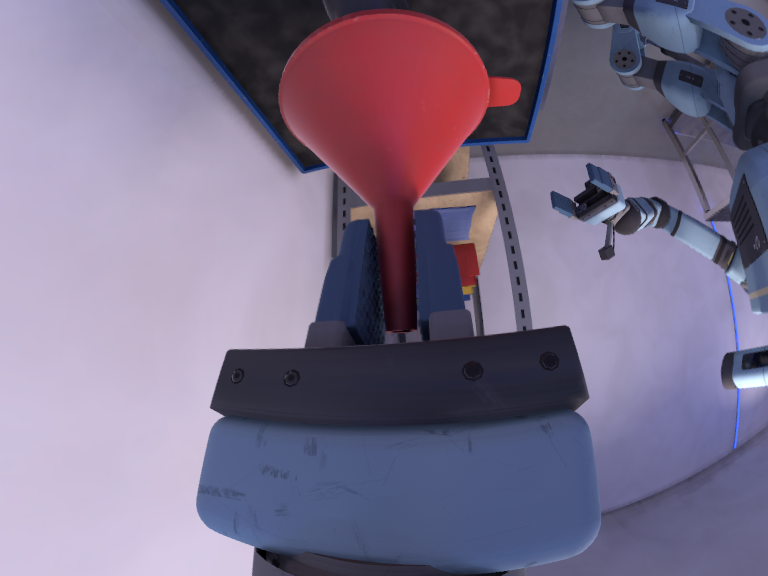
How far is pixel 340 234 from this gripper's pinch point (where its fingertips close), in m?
0.642

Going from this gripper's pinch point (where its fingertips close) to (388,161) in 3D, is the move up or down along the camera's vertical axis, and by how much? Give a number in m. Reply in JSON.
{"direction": "up", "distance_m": 0.032}

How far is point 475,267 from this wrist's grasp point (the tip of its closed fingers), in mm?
938

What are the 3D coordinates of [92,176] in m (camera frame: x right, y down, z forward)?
(-0.256, -0.098, 0.155)

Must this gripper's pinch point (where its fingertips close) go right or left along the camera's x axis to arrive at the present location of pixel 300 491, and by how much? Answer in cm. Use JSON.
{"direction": "left", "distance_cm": 2.4}

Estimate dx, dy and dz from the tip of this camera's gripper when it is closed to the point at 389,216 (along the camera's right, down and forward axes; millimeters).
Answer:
(-5, -11, -16)

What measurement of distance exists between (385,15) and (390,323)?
126mm

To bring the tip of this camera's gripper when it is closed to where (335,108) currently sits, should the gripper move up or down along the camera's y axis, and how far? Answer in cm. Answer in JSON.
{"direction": "up", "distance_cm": 5.7}

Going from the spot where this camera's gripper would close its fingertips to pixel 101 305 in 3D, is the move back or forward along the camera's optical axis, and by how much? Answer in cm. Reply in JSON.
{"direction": "forward", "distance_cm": 4.0}

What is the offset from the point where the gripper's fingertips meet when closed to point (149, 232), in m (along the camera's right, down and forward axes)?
(-0.244, -0.038, 0.099)

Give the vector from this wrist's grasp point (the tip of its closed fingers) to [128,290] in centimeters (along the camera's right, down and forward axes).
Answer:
(-24.4, 2.0, 7.2)

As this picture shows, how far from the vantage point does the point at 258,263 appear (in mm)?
431

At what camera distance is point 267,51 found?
0.927 ft

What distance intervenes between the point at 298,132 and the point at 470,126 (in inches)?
3.56

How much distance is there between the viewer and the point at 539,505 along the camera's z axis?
38 millimetres

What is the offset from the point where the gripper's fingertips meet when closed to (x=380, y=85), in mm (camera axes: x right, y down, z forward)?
(-8, -62, -32)

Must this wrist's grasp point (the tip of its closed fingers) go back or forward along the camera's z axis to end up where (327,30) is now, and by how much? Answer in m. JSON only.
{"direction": "back", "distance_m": 0.041}

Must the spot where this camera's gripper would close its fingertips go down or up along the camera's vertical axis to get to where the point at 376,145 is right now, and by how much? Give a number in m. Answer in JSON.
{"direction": "up", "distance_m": 0.039}

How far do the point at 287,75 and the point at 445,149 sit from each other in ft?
0.275

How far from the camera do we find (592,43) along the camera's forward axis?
84.6 centimetres
